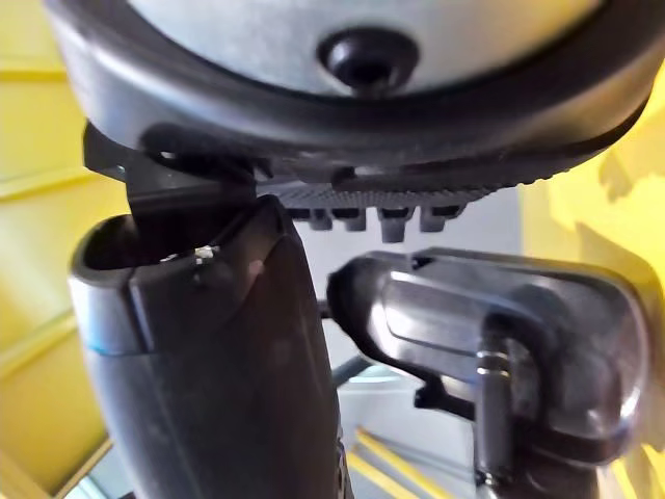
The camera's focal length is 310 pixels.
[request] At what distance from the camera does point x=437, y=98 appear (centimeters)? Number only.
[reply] 5.0
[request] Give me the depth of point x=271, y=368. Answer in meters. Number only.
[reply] 0.067
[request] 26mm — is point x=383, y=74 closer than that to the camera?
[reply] No
